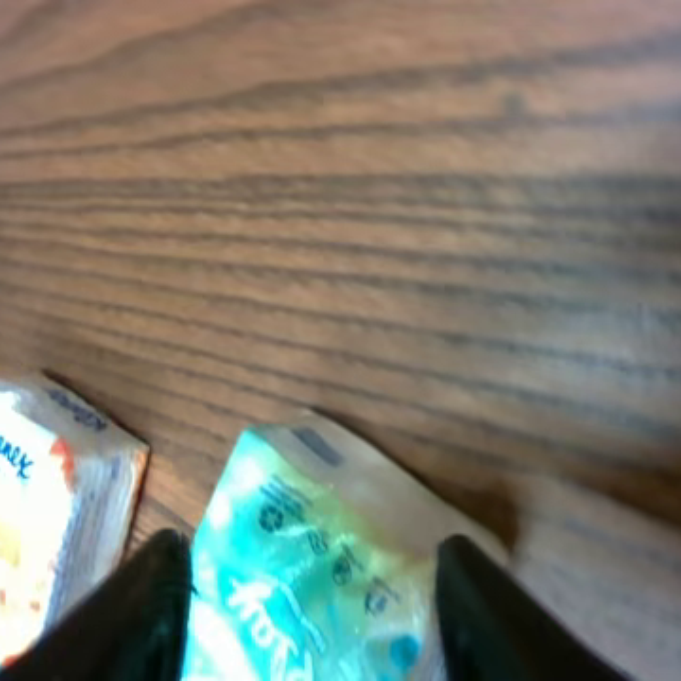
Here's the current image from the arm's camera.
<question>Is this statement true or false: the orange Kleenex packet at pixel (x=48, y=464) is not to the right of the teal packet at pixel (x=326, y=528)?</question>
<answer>true</answer>
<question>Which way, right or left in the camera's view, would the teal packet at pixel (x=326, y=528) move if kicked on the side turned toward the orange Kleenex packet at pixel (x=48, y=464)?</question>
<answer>right</answer>
